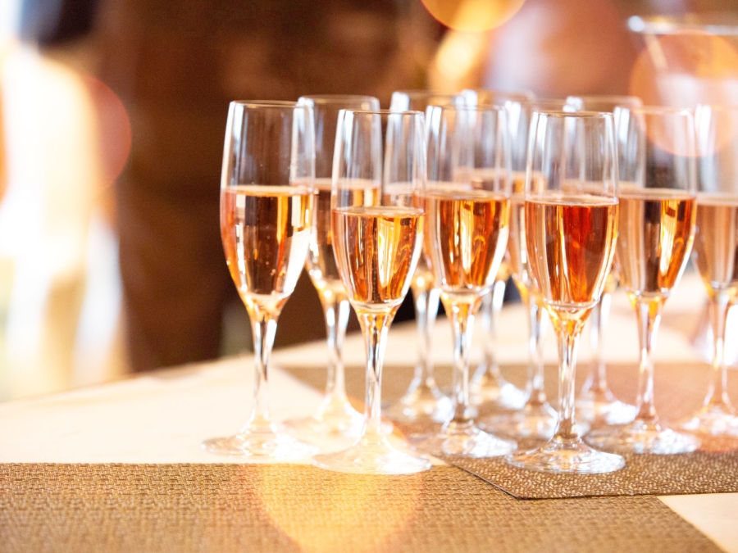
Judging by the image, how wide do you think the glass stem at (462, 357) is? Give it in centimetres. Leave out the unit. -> 0.9
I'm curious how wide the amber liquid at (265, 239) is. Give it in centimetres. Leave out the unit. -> 4.9
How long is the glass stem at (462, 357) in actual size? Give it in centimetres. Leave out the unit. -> 7.3
